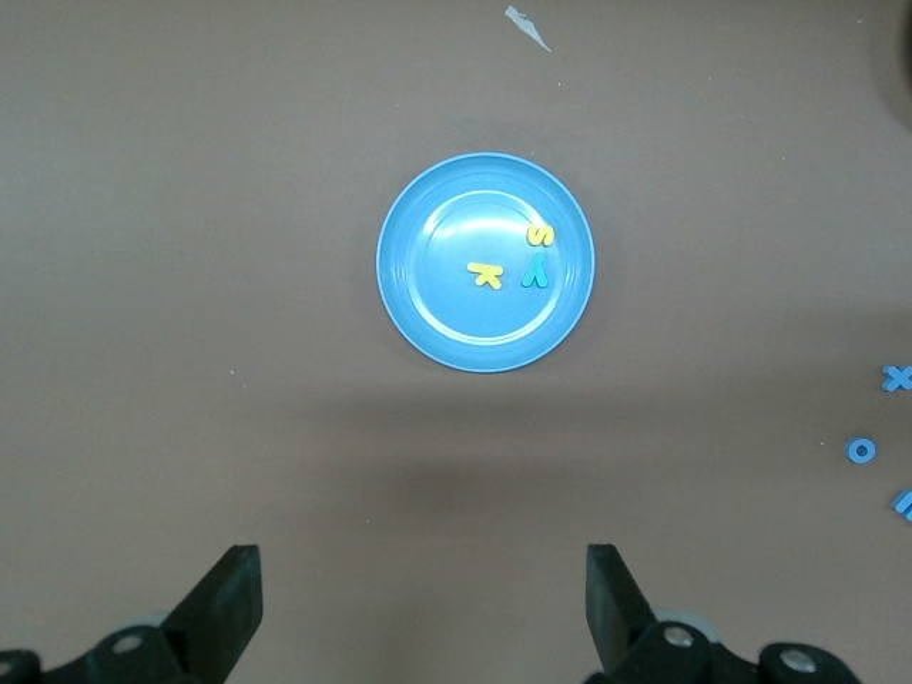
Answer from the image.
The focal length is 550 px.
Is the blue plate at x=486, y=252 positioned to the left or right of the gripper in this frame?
That's right.
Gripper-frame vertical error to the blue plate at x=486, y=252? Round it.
Go 12 centimeters up.
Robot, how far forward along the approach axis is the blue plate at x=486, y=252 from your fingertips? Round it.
It's 36 centimeters.
